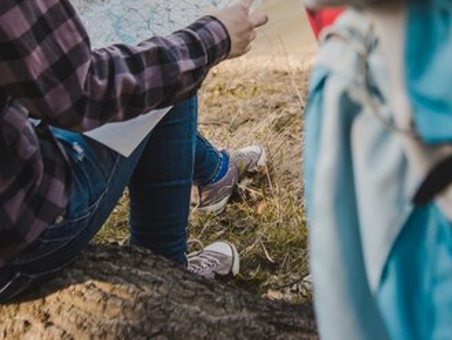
Need depth of the white sneaker at (230, 179) from the camera.
A: 2.86 m B: 5.33 m
Answer:
A
Camera-to-surface at (63, 208) range?
A: 2.02 m B: 0.53 m C: 1.03 m D: 0.27 m
Answer:
A
What's the z-distance of the surface at (447, 215) from the camera?
A: 1.60 m B: 0.76 m C: 1.10 m D: 2.31 m
Answer:
A
Where along the depth axis is the surface at (425, 132), counting from the camera?
A: 0.71 m B: 0.32 m C: 1.54 m D: 0.15 m
Answer:
C
Along the viewing direction, how far away is the surface at (348, 225)?
A: 0.75 m B: 3.53 m C: 7.65 m D: 1.63 m
Answer:
D
Work out how far the surface at (425, 132) is from the white sneaker at (230, 179).
A: 1.37 m B: 2.32 m
Answer:
A
